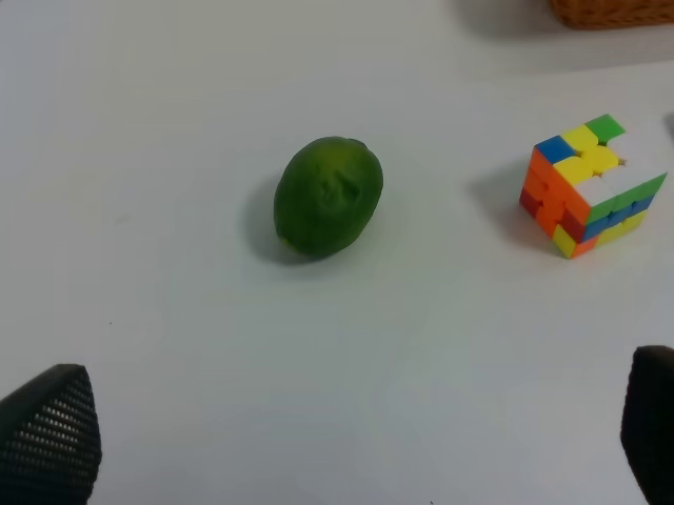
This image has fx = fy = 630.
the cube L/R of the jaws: Right
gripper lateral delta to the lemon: 0.7 centimetres left
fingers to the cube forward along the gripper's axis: 19.8 centimetres
